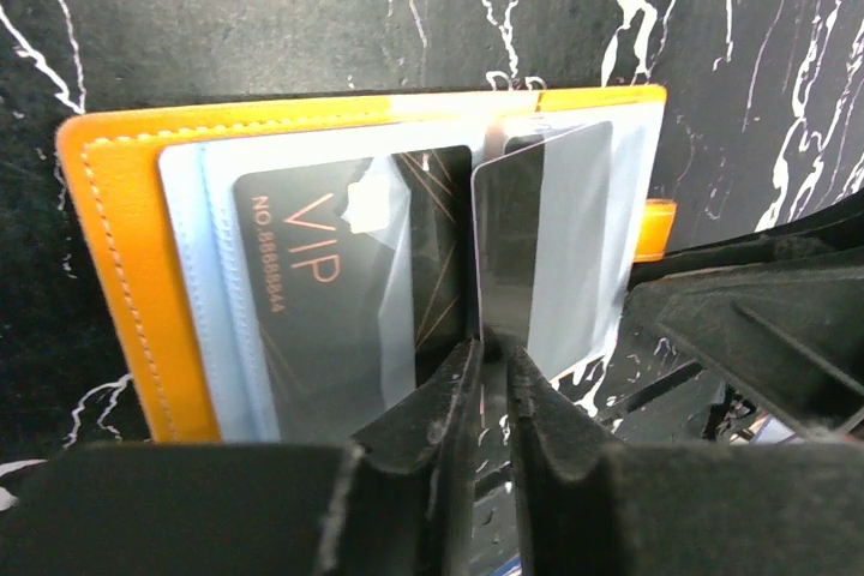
Input: Tell me the sideways distance I'd have to cover to line up with the black VIP card at 323,221.
A. left by 0.03 meters
B. right by 0.03 meters
Output: A
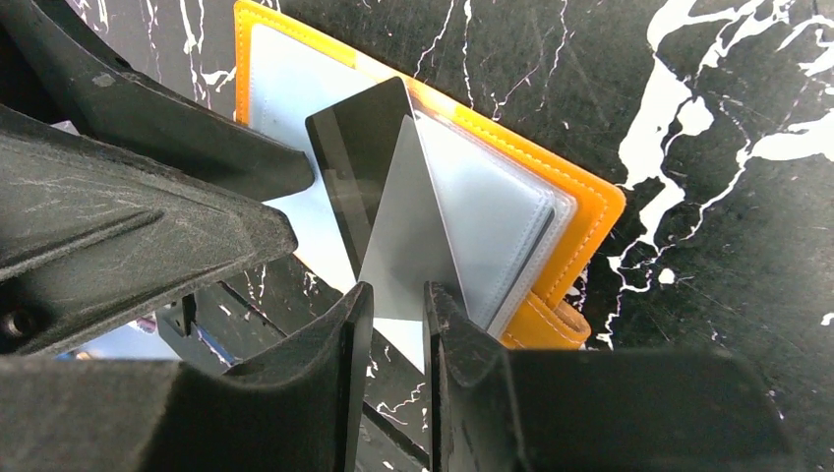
Input: Tell me the sideways distance I'd have to cover to line up with the card holder at 546,324.
A. left by 0.05 meters
B. right by 0.05 meters
Output: B
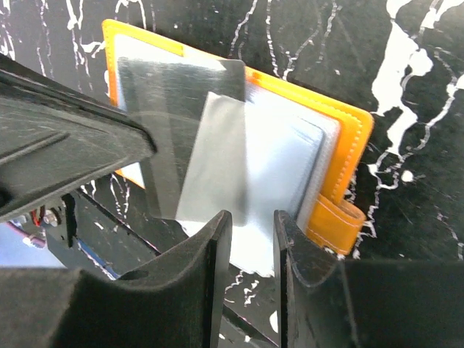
Input: Tell me the sideways distance I'd have to cover to line up with the card holder at 336,220.
A. left by 0.04 meters
B. right by 0.04 meters
Output: B
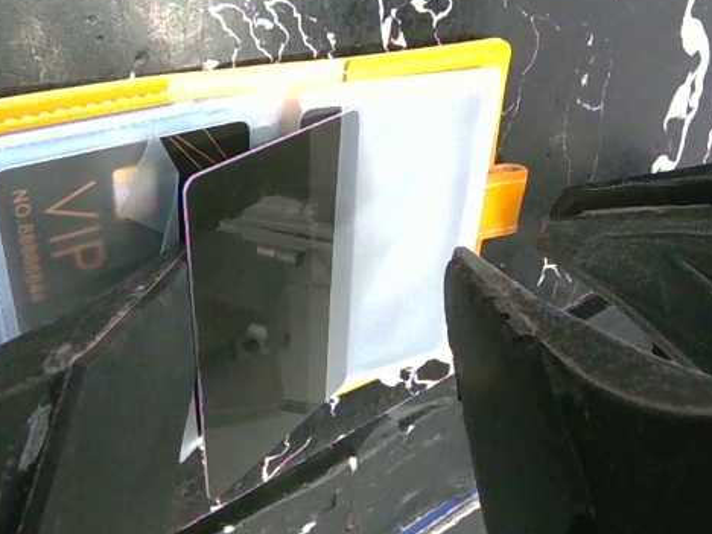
Input: Tell me the sideways distance I'd have to cover to line up with the black VIP card at 84,203.
A. left by 0.05 meters
B. right by 0.05 meters
Output: A
